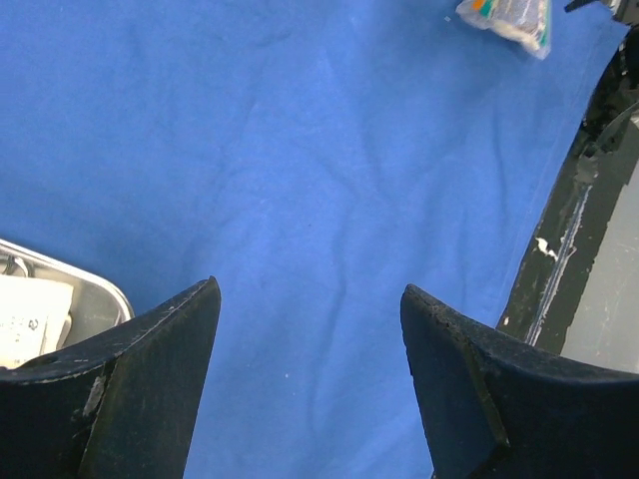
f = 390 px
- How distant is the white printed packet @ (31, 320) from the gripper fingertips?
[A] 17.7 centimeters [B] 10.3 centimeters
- A
